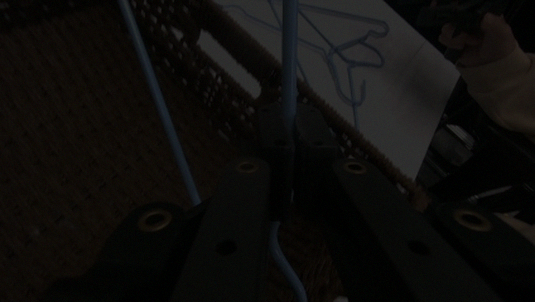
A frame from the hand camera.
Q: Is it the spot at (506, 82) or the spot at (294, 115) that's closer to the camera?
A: spot at (294, 115)
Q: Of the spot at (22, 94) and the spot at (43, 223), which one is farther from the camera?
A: spot at (22, 94)
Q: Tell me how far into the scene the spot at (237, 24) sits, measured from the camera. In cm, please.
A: 21.8
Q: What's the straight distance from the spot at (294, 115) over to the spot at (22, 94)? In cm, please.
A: 25.4
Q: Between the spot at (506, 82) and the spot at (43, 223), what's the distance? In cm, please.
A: 61.3
